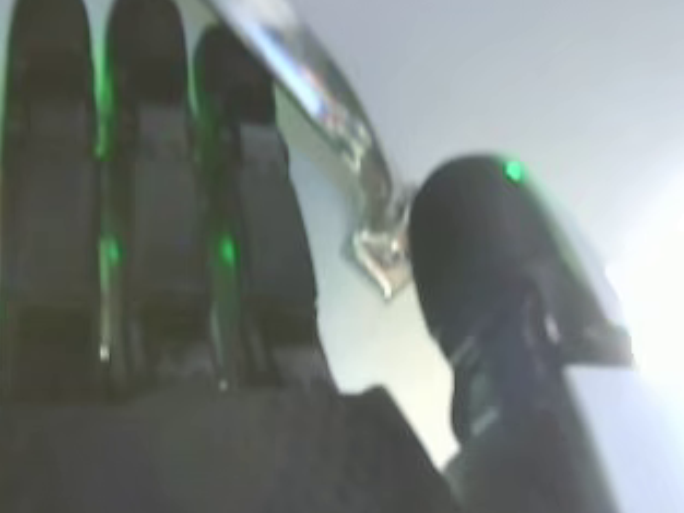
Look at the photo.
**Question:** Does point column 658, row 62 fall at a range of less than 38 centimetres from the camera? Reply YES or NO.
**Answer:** YES

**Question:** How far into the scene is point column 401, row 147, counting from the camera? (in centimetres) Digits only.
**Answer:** 24.7

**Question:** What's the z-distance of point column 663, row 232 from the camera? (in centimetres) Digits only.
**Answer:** 25.8

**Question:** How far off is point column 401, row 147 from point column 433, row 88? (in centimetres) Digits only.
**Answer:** 2.3

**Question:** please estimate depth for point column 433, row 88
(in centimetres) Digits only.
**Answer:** 24.8

